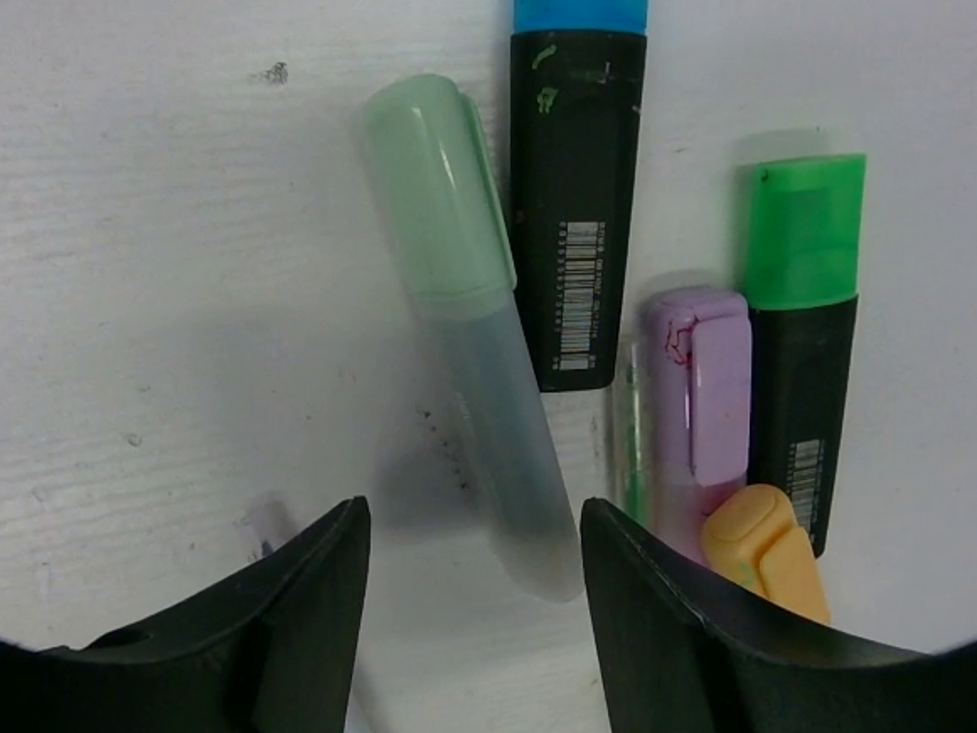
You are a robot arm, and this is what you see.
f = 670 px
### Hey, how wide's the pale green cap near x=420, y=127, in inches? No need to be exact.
1

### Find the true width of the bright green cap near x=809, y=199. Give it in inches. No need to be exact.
1

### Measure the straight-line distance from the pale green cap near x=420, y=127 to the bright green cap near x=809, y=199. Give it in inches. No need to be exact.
3

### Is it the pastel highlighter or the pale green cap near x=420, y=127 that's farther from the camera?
pastel highlighter

